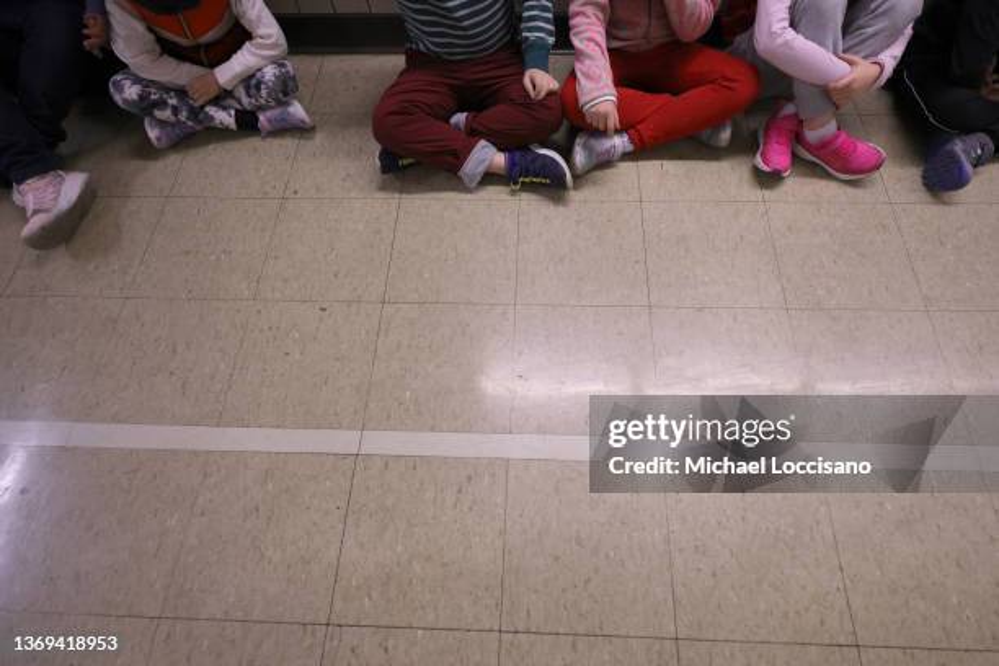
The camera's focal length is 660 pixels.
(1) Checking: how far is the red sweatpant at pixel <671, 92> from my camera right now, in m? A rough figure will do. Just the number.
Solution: 1.6
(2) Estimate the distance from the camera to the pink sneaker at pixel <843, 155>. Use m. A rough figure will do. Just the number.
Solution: 1.6
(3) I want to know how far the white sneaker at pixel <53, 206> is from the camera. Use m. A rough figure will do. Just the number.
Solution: 1.6
